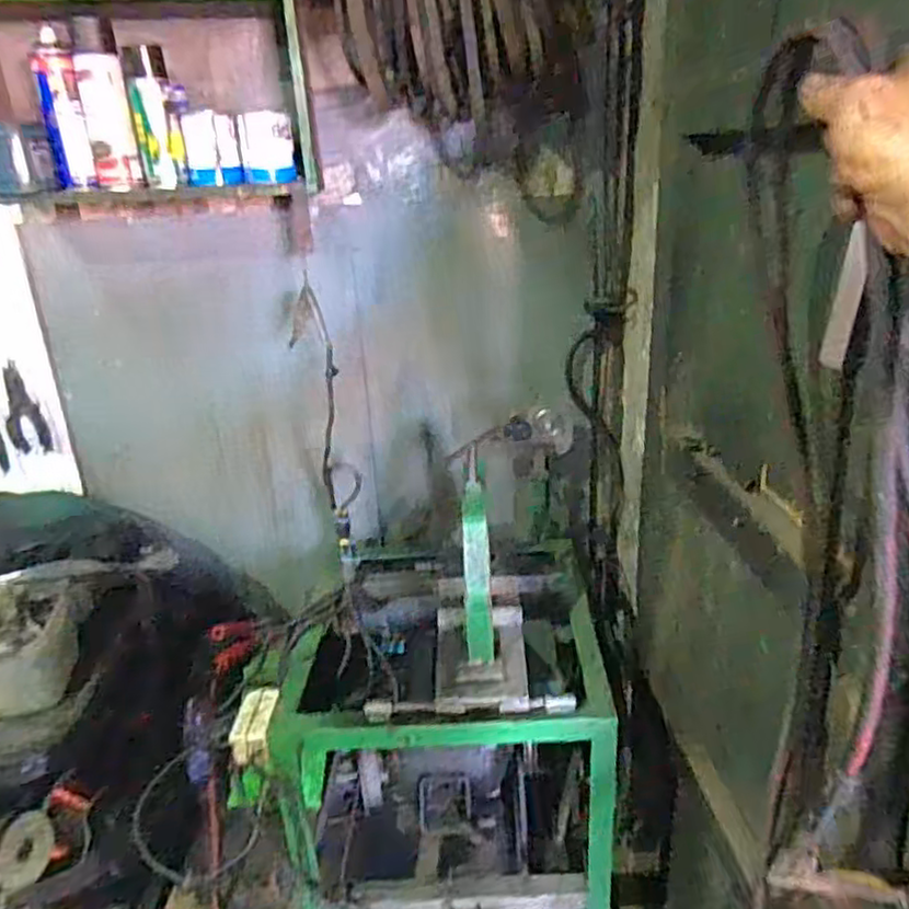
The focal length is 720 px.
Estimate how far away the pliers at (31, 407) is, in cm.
138.3
